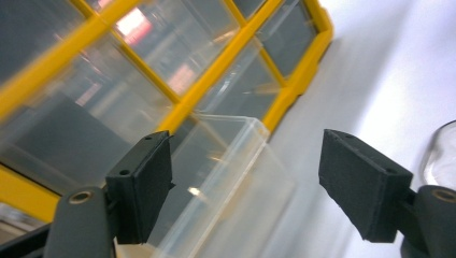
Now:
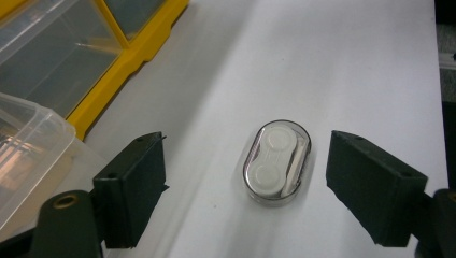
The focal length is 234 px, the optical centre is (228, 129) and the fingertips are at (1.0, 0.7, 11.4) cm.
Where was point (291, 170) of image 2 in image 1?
out of view
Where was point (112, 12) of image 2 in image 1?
[274, 61]
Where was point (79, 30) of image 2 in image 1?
[249, 82]
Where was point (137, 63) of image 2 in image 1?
[292, 97]
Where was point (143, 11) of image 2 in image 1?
[294, 56]
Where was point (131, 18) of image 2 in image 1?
[286, 64]
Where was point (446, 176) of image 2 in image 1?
out of view
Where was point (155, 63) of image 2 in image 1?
[307, 95]
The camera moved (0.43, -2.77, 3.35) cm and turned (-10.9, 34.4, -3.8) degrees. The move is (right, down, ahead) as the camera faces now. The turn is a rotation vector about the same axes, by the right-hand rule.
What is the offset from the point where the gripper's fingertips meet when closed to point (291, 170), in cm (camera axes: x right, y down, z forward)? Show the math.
In image 1: out of view, so can't triangulate
Estimated depth ≈ 16.1 cm
Right of the camera = (x − centre x) × depth / focal length = (291 − 228) × 16.1 / 234 = 4.3 cm
Down from the camera = (y − centre y) × depth / focal length = (170 − 129) × 16.1 / 234 = 2.8 cm
Offset = (right, down, depth) − fingertips = (4.3, 2.8, 16.1) − (1.0, 0.7, 11.4) = (3.3, 2.1, 4.7) cm
Between the fingers? no
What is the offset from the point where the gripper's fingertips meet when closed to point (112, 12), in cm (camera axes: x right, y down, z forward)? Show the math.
In image 1: (274, 61)
Lens distortion: small, but the parallax is too slight for a reliable depth
Estimated depth ≈ 22.3 cm
Right of the camera ≈ -11.1 cm
Down from the camera ≈ -11.3 cm
Offset = (right, down, depth) − fingertips = (-11.1, -11.3, 22.3) − (1.0, 0.7, 11.4) = (-12.1, -12.0, 10.9) cm
Between the fingers? no
